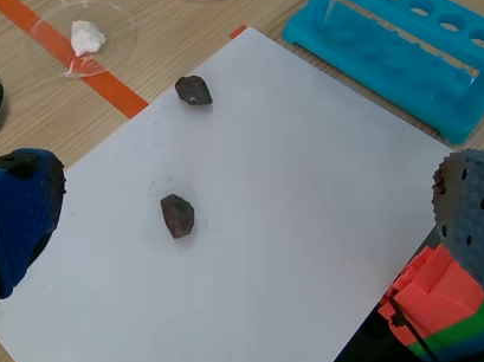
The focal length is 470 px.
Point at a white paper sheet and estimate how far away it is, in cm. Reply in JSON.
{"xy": [154, 340], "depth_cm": 26.7}
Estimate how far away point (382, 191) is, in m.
0.316
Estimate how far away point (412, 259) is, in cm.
29.1
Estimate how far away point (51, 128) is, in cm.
34.6
